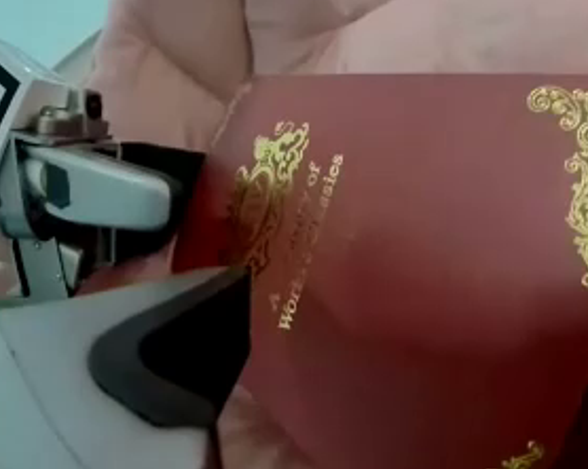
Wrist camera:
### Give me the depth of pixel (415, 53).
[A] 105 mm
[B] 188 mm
[B]

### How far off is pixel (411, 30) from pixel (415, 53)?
24 mm.

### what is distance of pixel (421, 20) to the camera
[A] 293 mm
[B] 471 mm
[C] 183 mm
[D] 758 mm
[C]

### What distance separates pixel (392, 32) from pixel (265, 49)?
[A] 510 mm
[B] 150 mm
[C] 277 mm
[B]

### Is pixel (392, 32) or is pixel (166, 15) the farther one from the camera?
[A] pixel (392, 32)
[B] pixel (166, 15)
[B]

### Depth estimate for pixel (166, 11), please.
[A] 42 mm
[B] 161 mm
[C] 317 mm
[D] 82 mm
[C]

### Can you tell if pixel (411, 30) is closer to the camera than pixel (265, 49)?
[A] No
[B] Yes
[B]

